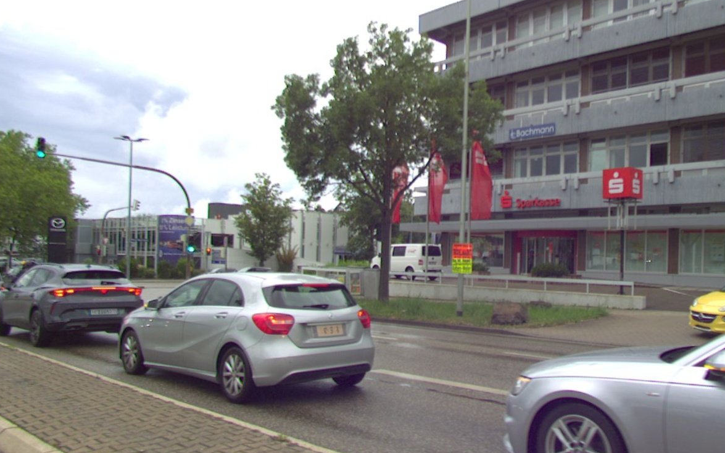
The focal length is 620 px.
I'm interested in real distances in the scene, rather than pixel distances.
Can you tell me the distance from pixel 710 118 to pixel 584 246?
8.71 m

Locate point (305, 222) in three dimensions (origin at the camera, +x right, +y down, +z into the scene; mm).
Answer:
(-6772, -435, 76501)

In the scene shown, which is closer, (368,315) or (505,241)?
(368,315)

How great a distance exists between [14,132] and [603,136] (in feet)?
220

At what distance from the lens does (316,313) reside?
6975 mm

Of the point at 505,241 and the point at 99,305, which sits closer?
the point at 99,305

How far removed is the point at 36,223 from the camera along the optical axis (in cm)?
6450

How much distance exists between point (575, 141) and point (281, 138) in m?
18.1

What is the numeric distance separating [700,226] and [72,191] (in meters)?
62.6

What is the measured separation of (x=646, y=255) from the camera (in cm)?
2904

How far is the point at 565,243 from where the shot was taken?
3824 cm

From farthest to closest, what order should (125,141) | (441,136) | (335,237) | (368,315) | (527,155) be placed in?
(335,237), (125,141), (527,155), (441,136), (368,315)

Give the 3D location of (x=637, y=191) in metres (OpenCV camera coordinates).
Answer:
(9.33, -1.15, 19.97)

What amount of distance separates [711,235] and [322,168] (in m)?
19.1

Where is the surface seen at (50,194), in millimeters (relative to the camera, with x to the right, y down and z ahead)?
(-30433, -3028, 65251)

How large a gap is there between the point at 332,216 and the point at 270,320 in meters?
72.7

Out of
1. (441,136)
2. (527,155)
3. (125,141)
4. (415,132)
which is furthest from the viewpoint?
(125,141)

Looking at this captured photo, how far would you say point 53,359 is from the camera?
10.6 meters

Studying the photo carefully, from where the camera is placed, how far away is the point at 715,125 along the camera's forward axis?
2702 cm

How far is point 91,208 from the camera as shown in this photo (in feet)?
265

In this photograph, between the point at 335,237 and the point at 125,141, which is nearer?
the point at 125,141

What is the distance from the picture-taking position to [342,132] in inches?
721

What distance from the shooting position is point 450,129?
19.3 m
